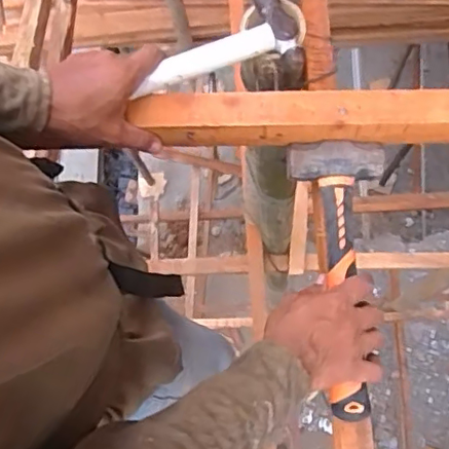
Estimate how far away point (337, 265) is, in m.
0.611
